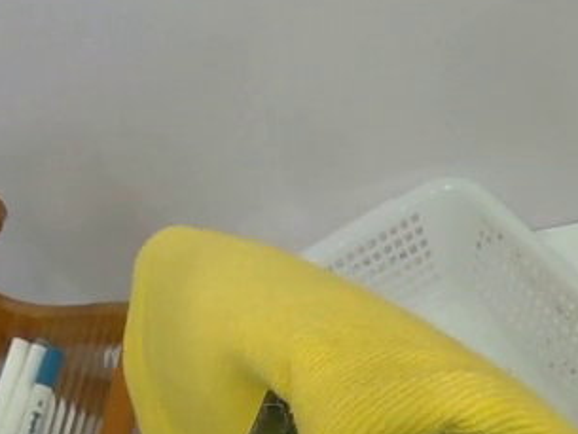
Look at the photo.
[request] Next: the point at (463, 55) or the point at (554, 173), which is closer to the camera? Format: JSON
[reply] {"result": "point at (463, 55)"}
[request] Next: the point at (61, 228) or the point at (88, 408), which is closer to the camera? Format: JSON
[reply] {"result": "point at (88, 408)"}
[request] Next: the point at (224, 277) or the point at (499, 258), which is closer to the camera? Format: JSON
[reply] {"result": "point at (224, 277)"}
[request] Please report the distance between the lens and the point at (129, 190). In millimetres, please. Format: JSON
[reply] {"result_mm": 630}
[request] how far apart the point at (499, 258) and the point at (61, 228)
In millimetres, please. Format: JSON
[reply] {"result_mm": 374}
